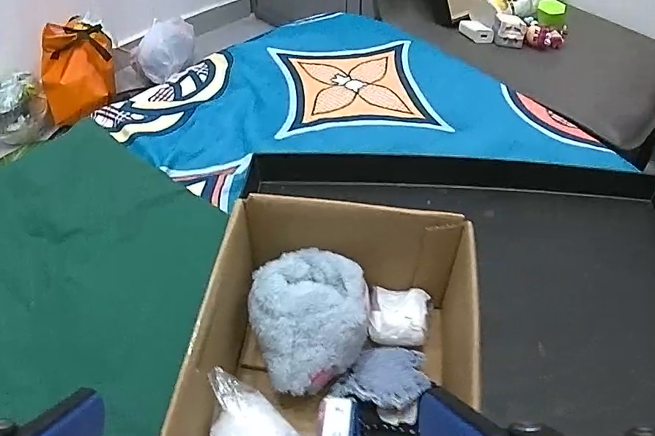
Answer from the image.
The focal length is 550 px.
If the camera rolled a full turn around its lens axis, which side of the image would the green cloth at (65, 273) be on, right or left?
left

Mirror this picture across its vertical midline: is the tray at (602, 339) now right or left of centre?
left

